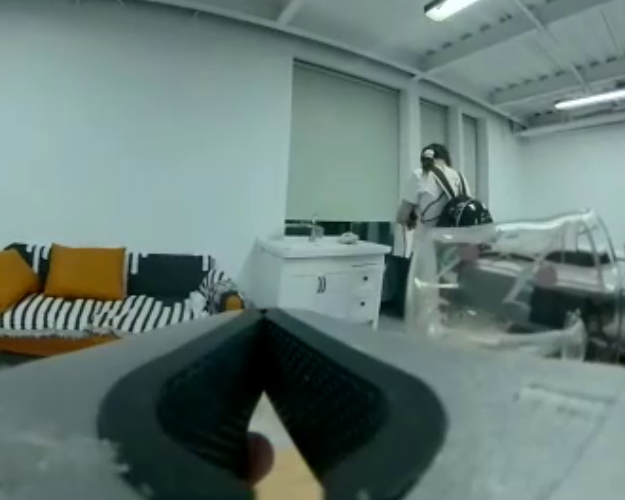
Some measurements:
In this picture, how far from the camera is the spot at (241,135) in m? Tell me briefly.
Somewhere near 2.07 m.
Is it the case that the spot at (358,169) is closer to the camera than the spot at (127,101)? Answer yes or no.
No
What is the depth value of the spot at (4,298) in m? Tell me briefly.
1.08 m from the camera.
